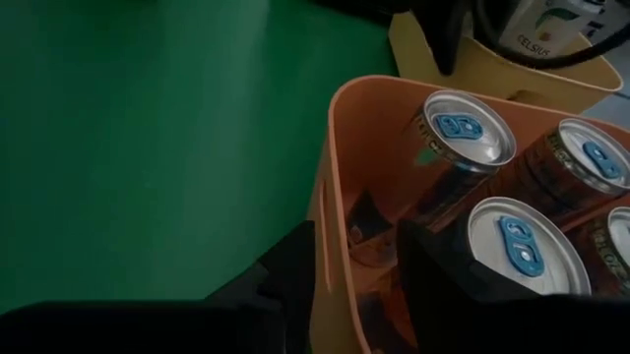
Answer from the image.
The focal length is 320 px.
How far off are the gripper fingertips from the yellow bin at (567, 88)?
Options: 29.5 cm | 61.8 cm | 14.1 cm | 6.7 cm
29.5 cm
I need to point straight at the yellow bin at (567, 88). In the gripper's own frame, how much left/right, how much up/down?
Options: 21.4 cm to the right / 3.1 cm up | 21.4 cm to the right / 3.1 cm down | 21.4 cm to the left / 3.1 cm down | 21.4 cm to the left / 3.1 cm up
21.4 cm to the right / 3.1 cm up
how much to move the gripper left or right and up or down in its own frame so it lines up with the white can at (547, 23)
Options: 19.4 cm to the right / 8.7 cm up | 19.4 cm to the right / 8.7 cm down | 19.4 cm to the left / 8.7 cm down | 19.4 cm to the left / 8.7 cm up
19.4 cm to the right / 8.7 cm up
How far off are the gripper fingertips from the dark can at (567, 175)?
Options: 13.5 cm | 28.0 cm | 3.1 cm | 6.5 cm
13.5 cm
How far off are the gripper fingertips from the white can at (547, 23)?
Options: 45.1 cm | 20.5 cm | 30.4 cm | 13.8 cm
30.4 cm
